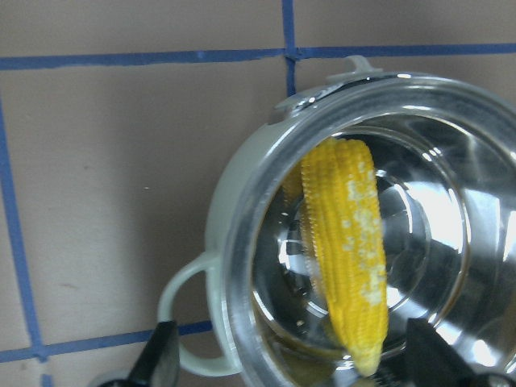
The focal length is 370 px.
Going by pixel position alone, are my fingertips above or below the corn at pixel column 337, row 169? below
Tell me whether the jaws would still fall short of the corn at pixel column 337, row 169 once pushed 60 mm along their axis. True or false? true
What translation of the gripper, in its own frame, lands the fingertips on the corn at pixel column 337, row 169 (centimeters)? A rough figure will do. right: 4, up: 6, forward: 10
